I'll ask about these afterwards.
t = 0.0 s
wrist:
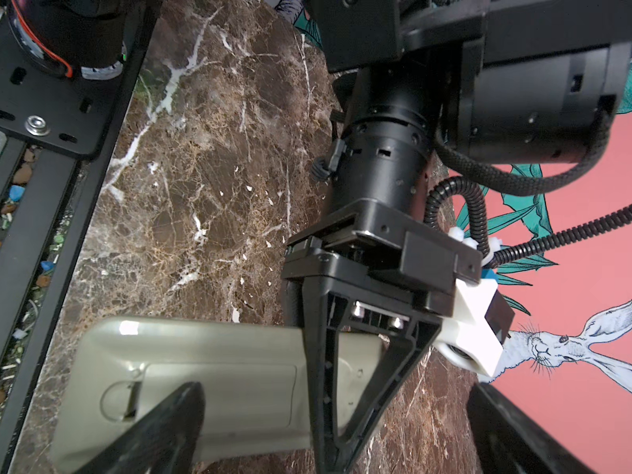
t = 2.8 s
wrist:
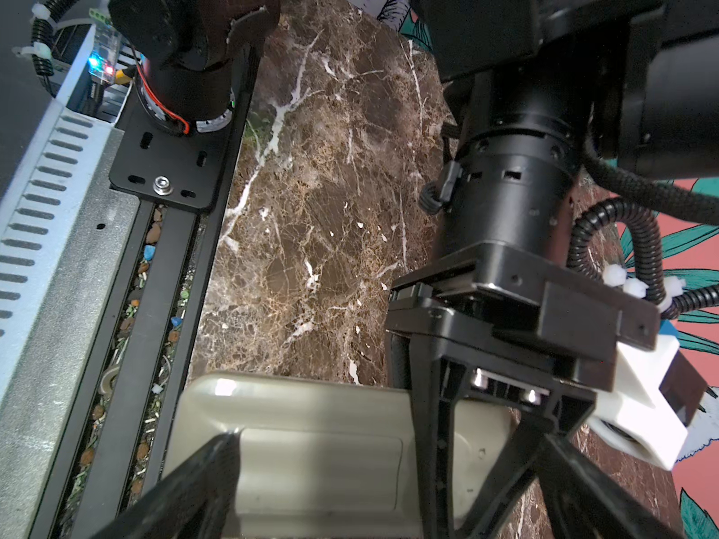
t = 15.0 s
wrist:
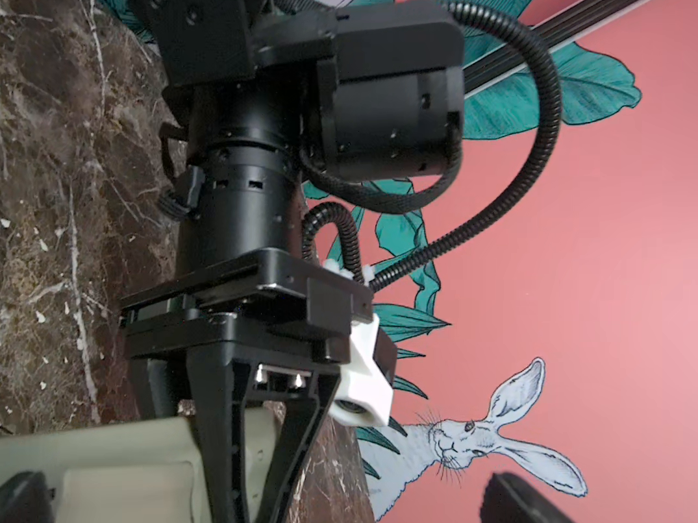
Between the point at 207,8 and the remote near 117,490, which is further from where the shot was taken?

the point at 207,8

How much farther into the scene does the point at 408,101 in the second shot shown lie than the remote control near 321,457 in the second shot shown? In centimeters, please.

33.1 centimeters

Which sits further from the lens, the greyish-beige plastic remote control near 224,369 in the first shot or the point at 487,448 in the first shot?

the greyish-beige plastic remote control near 224,369 in the first shot

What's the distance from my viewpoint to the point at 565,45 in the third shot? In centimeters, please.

81.4 centimeters

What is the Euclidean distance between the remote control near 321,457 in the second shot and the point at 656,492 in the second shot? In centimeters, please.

62.1 centimeters

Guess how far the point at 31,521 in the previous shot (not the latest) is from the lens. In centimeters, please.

18.7 centimeters

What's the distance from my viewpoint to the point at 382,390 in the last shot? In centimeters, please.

24.1 centimeters

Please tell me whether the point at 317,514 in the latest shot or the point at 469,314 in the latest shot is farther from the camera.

the point at 469,314 in the latest shot

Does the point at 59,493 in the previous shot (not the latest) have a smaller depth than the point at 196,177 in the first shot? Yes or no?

yes

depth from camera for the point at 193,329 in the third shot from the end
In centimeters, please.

10.4 centimeters

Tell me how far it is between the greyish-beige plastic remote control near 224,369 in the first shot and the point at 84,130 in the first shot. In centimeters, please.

25.6 centimeters

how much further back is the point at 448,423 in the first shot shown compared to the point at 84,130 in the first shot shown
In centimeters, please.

21.3 centimeters

